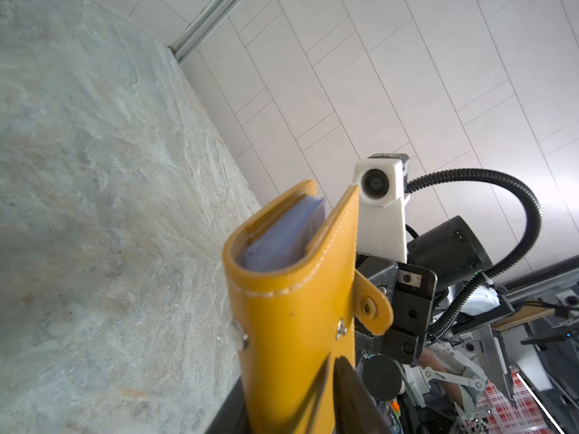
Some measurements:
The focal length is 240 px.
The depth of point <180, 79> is 66.8 cm.
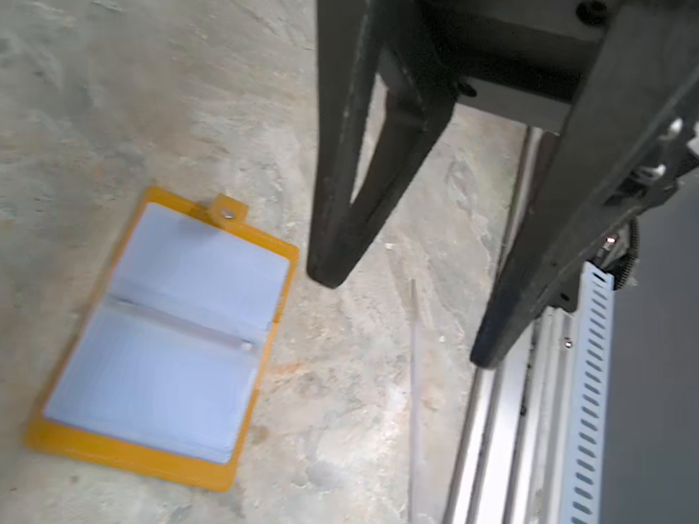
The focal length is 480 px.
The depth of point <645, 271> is 50.9 cm.
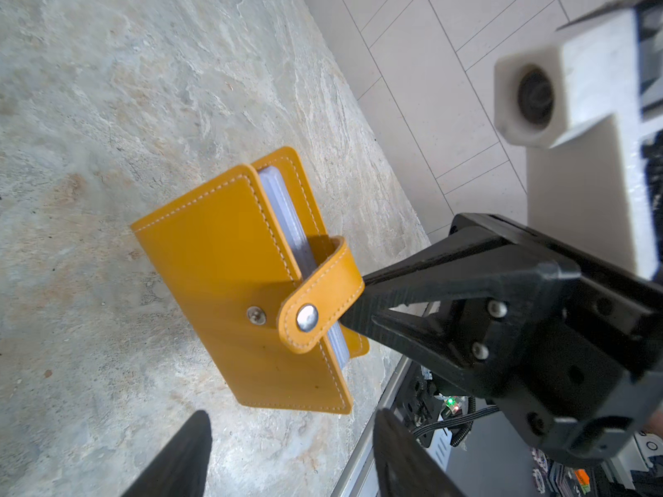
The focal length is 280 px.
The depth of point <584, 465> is 12.5 cm.
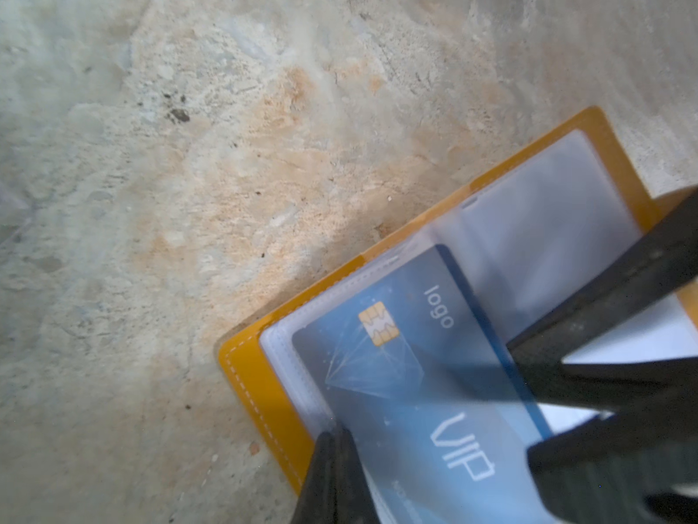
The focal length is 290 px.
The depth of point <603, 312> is 7.4 cm.
